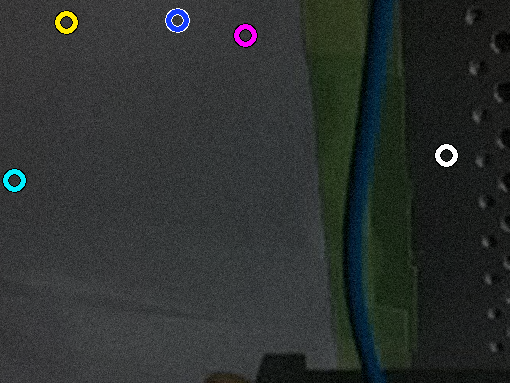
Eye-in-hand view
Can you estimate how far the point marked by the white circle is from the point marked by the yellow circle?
0.177 m

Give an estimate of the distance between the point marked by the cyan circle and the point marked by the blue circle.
0.160 m

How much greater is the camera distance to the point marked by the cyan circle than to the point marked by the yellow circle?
0.082 m

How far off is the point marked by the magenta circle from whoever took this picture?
0.393 m

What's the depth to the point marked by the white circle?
0.380 m

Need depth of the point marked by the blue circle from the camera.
0.404 m

